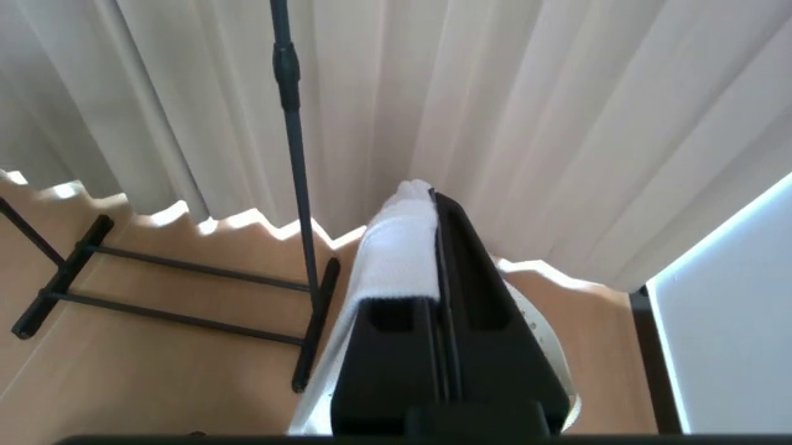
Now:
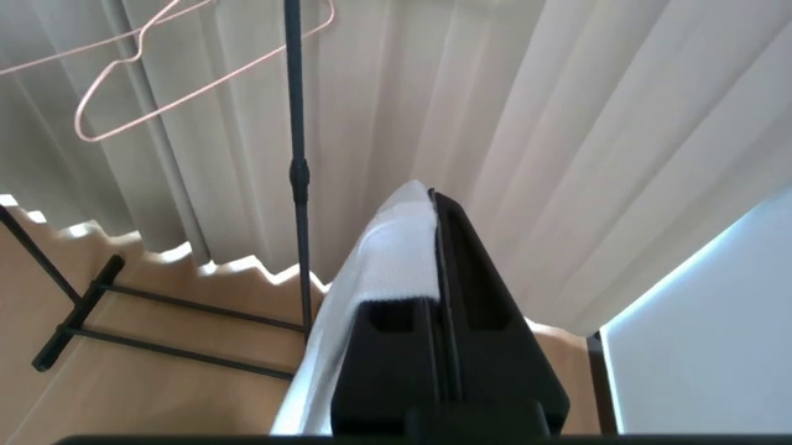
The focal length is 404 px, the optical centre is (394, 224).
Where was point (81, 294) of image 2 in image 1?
[64, 257]
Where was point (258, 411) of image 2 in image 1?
[264, 380]
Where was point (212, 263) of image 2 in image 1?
[211, 220]
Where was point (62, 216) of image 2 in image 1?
[43, 177]
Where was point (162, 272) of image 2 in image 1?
[156, 230]
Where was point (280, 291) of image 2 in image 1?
[286, 246]
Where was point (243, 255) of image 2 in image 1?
[244, 209]
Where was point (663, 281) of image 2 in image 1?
[733, 219]
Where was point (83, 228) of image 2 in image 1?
[68, 187]
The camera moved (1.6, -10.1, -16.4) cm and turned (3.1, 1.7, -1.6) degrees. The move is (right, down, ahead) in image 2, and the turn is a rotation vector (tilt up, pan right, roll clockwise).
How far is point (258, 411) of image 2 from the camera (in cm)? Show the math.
In image 1: (264, 380)
Lens distortion: small
Corrected for the turn = (264, 380) rotated by (-3.1, -1.7, 1.6) degrees = (243, 403)
Parallax in x = 243 - 258 = -15 px
Pixels from centre = 243 - 394 = -151 px
Depth = (focal length * move right - pixels from centre * move ahead) / parallax = (404 * 1.6 - (-151) * (-16.4)) / (-15) = (646.4 - 2476.4) / (-15) = -1830 / (-15) = 122.0 cm
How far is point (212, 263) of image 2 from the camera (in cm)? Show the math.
In image 1: (211, 220)
Lens distortion: small
Corrected for the turn = (211, 220) rotated by (-3.1, -1.7, 1.6) degrees = (196, 237)
Parallax in y = 237 - 263 = -26 px
Pixels from centre = 237 - 224 = 13 px
Depth = (focal length * move down - pixels from centre * move ahead) / parallax = (404 * (-10.1) - 13 * (-16.4)) / (-26) = (-4080.4 - (-213.2)) / (-26) = -3867.2 / (-26) = 148.7 cm
